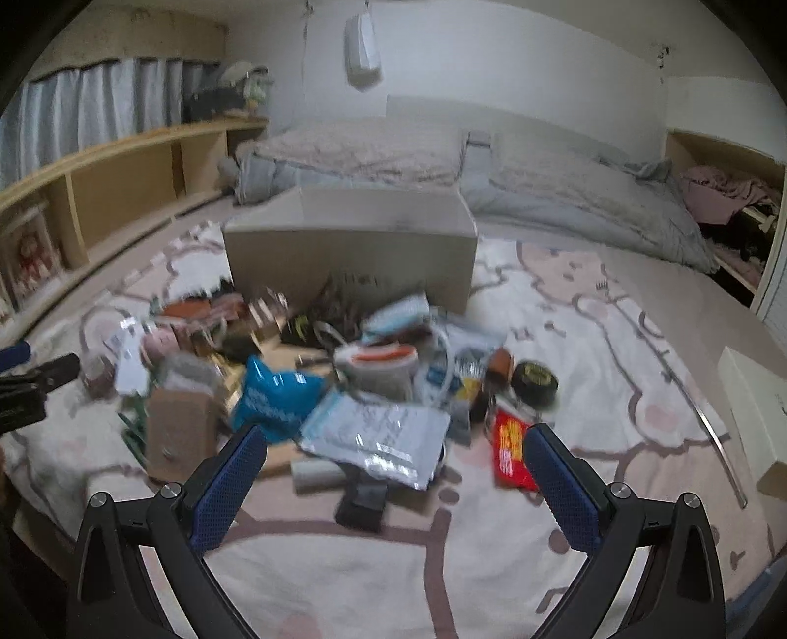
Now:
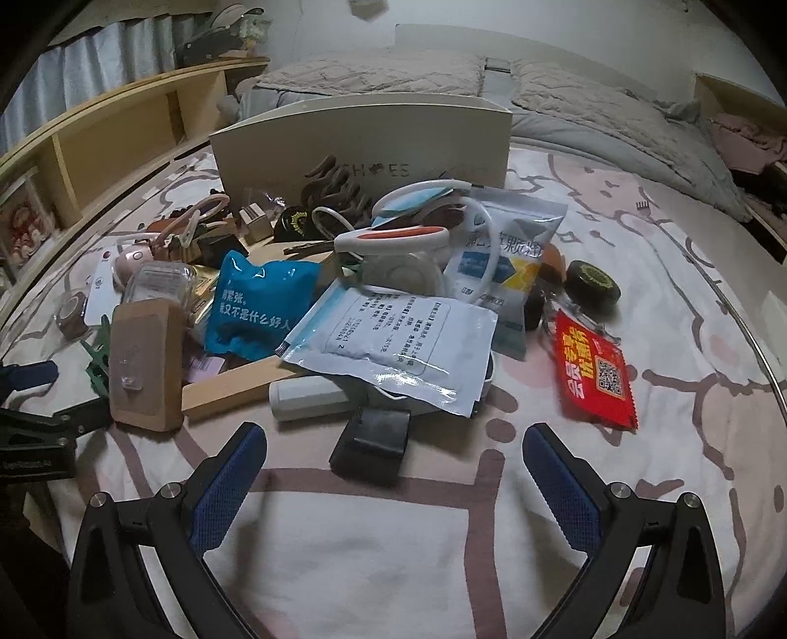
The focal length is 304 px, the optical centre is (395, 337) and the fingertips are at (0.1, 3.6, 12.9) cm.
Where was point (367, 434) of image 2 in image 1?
[359, 498]
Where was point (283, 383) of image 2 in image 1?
[301, 463]
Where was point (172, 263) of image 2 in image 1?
[203, 359]
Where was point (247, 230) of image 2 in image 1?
[256, 326]
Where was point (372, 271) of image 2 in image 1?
[361, 381]
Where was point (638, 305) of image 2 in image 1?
[577, 390]
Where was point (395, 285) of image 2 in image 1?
[378, 391]
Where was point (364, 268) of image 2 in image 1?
[355, 377]
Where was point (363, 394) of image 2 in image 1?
[356, 473]
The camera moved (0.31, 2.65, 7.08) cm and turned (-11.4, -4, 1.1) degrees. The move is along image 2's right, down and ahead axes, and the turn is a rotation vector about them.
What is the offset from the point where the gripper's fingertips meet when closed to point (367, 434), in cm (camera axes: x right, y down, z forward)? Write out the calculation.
Match in image 1: (359, 498)
Lens distortion: too large to triangulate
Depth ≈ 11.4 cm
Right of the camera ≈ -1.1 cm
Down from the camera ≈ 3.8 cm
Offset = (right, down, depth) - fingertips = (-1.1, 3.8, 11.4) - (0.1, 3.6, 12.9) = (-1.2, 0.2, -1.5) cm
Would the fingertips close on that exact spot? yes
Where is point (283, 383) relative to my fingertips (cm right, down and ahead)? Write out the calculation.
Match in image 1: (301, 463)
Lens distortion: too large to triangulate
Depth ≈ 13.6 cm
Right of the camera ≈ -5.4 cm
Down from the camera ≈ 2.2 cm
Offset = (right, down, depth) - fingertips = (-5.4, 2.2, 13.6) - (0.1, 3.6, 12.9) = (-5.5, -1.4, 0.7) cm
Would the fingertips close on that exact spot? no
